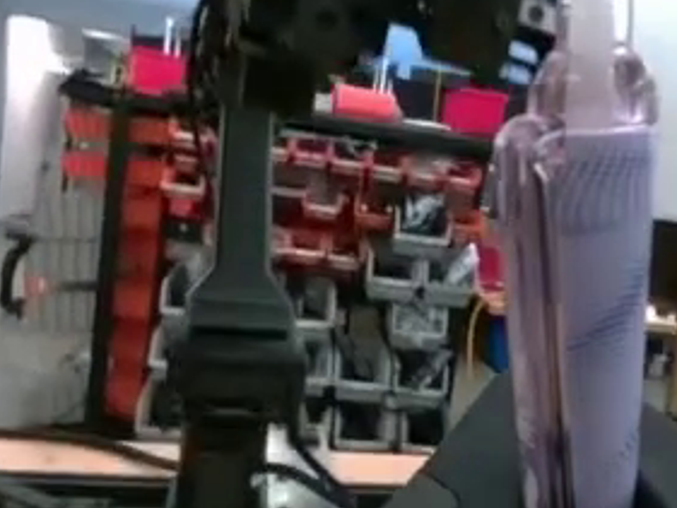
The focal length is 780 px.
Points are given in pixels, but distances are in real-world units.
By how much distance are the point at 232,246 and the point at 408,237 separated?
1569mm

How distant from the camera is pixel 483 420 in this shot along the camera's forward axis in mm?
86

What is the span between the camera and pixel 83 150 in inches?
100.08

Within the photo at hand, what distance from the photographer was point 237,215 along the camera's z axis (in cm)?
52.1

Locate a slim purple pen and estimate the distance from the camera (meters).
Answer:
(572,256), 0.059 meters

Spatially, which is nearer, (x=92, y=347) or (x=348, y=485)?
(x=348, y=485)

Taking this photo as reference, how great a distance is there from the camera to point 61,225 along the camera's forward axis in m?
2.601

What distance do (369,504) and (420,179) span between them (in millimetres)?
1576

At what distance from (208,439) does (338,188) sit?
1623mm

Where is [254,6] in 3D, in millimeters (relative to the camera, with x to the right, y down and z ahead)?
(-27, -83, 271)

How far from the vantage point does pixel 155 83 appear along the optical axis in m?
2.383

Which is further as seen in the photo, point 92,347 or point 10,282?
point 10,282

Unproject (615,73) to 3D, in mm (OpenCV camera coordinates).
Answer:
(22, -14, 58)

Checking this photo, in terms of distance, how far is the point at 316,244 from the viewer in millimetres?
2139

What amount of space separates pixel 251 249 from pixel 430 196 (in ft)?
5.238

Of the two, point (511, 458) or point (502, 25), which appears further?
point (502, 25)

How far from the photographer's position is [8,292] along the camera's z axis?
4.508 m

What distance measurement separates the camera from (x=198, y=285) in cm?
51.4
